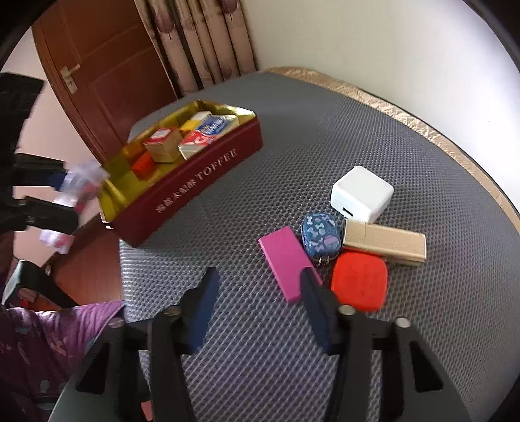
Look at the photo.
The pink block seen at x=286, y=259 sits 6.4in from the camera.
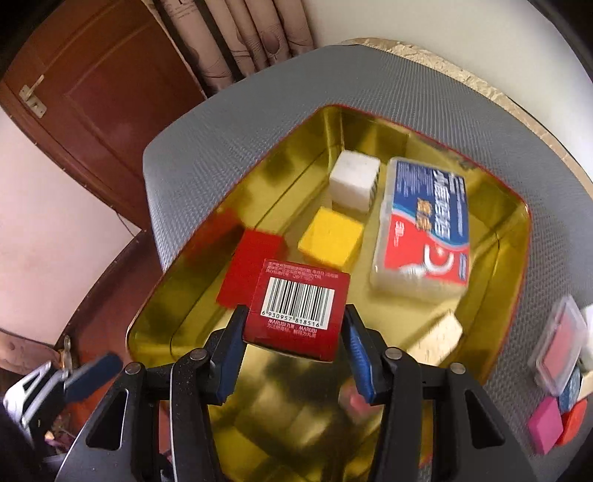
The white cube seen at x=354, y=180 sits 5.6in from the camera.
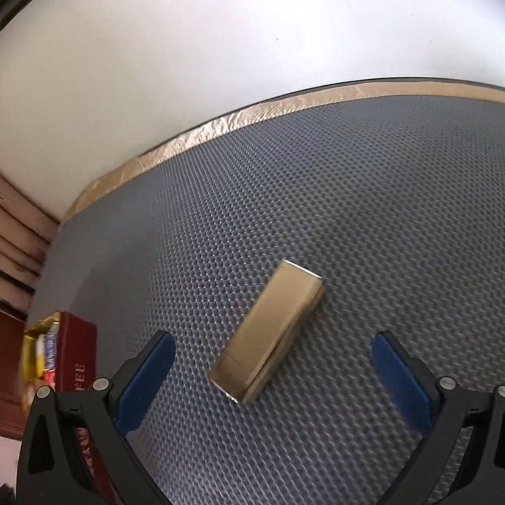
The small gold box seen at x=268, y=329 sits 5.5in from the camera.
